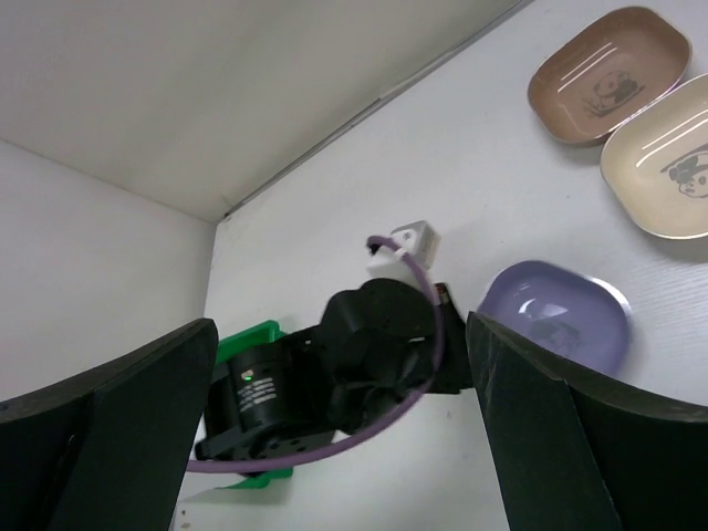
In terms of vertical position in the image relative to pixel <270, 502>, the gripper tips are further up.
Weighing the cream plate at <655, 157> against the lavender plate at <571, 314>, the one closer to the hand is the lavender plate.
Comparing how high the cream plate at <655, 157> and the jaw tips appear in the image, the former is higher.
